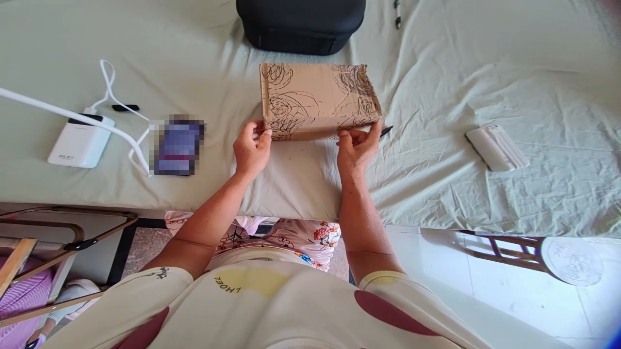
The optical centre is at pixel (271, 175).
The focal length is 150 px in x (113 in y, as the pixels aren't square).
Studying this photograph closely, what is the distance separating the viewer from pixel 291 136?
332 millimetres

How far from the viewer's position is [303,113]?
25.2 centimetres

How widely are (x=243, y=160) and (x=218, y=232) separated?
18.6cm

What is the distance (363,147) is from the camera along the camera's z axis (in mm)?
268

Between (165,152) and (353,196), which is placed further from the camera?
(165,152)

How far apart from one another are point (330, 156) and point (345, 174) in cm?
8.9

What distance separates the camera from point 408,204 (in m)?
0.350

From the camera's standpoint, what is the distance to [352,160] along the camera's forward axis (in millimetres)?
274

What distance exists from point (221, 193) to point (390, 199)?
1.206 feet

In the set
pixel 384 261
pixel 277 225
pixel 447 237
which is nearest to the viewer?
pixel 384 261

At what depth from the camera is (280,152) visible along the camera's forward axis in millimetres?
352

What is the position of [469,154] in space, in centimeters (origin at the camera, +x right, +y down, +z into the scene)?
(49.0, -6.9, 37.9)

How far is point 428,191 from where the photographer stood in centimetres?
35.7

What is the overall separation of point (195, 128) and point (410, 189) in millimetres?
536

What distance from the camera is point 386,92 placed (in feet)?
1.319

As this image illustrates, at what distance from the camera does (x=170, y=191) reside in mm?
318

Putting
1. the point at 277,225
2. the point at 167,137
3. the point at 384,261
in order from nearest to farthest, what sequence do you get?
the point at 384,261 → the point at 167,137 → the point at 277,225

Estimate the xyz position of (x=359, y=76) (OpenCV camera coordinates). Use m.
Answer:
(0.162, -0.242, 0.281)

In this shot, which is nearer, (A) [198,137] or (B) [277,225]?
(A) [198,137]

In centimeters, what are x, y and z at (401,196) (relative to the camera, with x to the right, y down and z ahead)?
(29.7, 6.4, 35.0)

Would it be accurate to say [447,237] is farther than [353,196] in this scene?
Yes

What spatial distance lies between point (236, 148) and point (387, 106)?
0.416 m

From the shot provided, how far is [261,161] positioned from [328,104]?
17.1 cm
